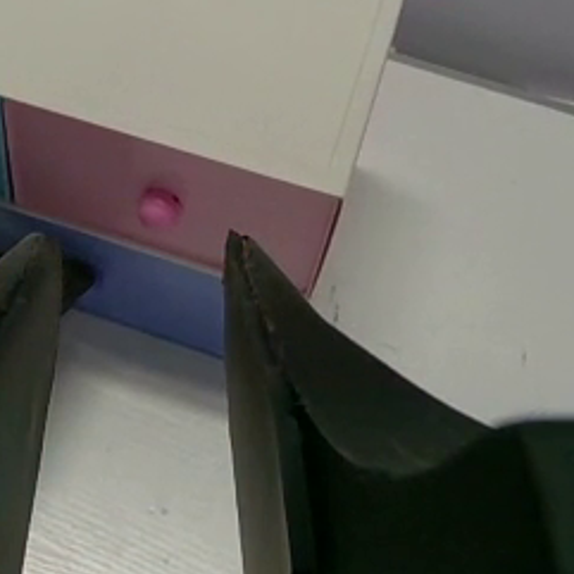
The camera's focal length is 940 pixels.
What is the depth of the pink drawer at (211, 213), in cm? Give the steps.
Real span ≈ 14.9 cm
Edges: (10, 153), (325, 248)
Span in the image = √((325 - 10)² + (248 - 153)²) = 329 px
Distance = focal length · real span / span in the image = 940 · 14.9 / 329 = 42.6 cm
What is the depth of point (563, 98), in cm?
68.4
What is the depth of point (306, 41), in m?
0.437
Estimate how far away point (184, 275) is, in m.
0.457
